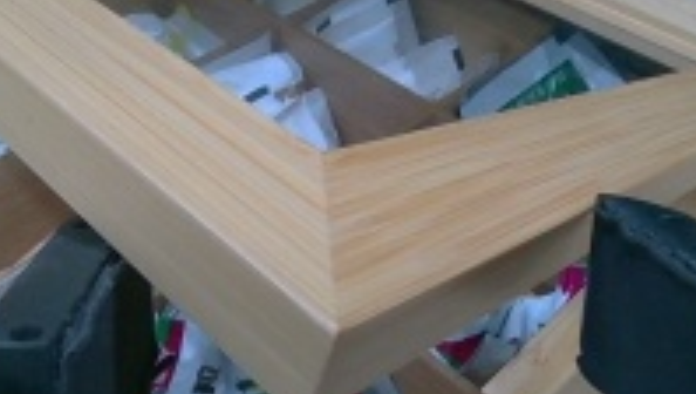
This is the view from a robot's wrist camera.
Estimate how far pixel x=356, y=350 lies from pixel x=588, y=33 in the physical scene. About 22.2 cm
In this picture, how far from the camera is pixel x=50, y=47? About 9.9 cm
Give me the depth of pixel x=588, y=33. About 26.7 cm
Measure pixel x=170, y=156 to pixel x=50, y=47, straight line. About 2.9 cm
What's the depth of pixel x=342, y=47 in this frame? About 28.1 cm
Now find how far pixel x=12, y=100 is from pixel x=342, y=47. About 19.7 cm
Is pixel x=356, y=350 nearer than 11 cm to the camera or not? Yep
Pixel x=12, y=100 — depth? About 9.3 cm
